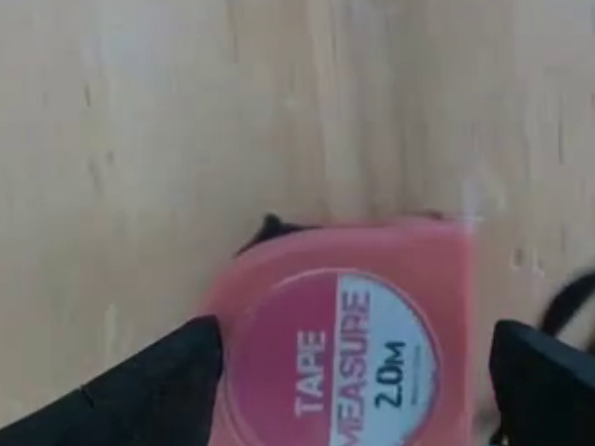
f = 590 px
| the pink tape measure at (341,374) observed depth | 0.103 m |
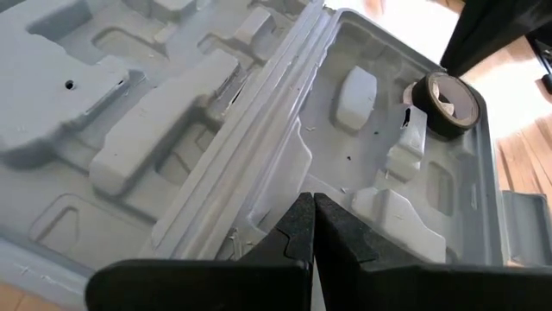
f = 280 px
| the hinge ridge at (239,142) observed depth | 0.114 m |
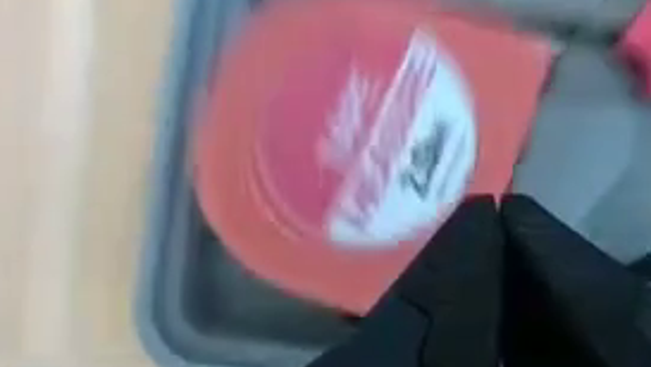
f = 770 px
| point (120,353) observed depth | 0.171 m |
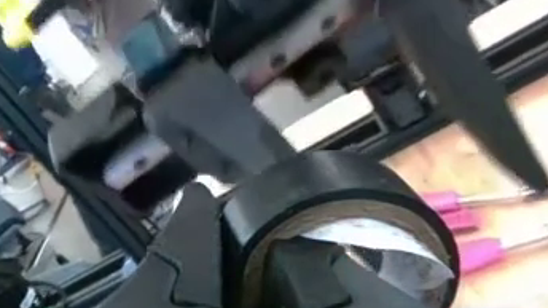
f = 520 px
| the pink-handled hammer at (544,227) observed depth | 0.434 m |
